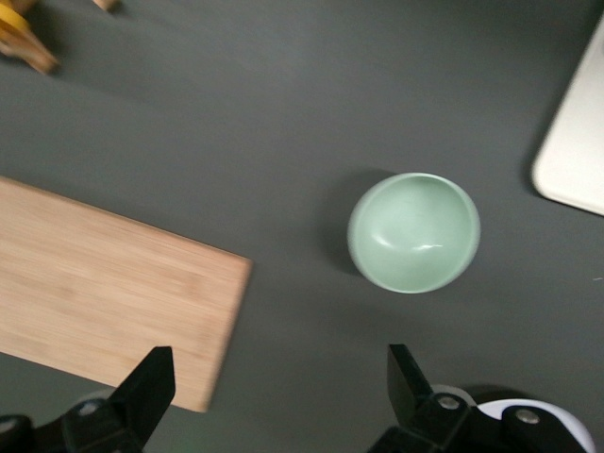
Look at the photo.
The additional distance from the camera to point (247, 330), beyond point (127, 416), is 378 mm.
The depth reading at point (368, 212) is 422 mm.
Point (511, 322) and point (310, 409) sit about 299 mm from each other.
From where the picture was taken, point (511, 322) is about 477 mm away.
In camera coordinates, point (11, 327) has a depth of 485 mm.
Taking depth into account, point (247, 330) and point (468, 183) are 337 mm apart.
